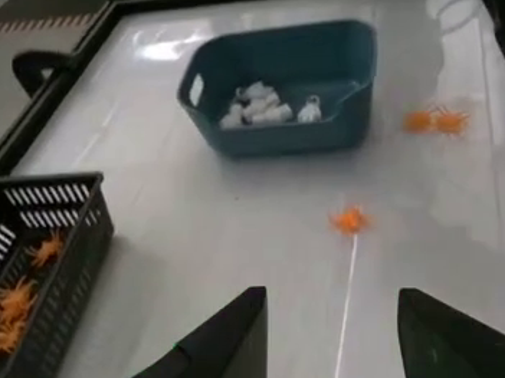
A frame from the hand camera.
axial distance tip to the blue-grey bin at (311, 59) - 33.8 centimetres
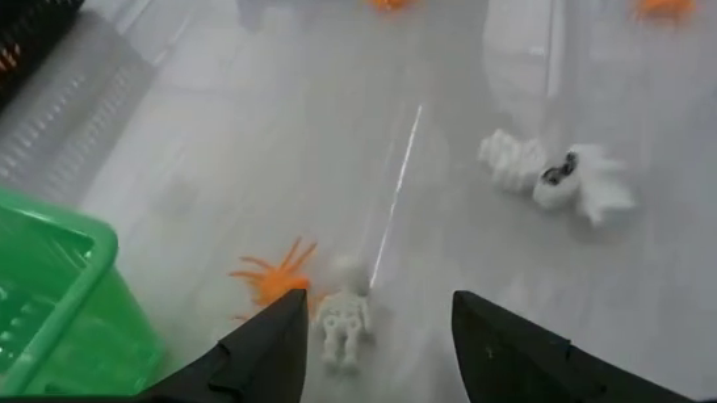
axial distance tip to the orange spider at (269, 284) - 3.1 centimetres
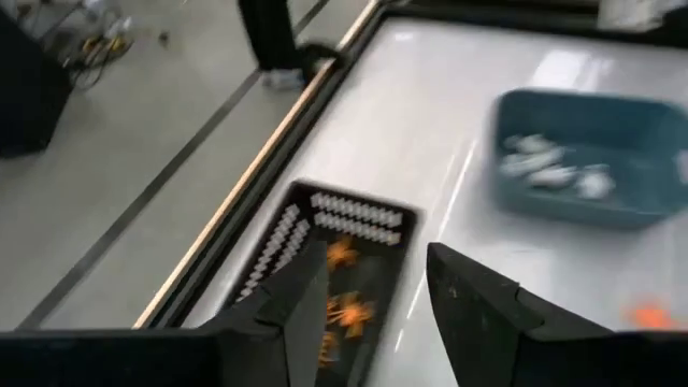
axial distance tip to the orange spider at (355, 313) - 12.6 centimetres
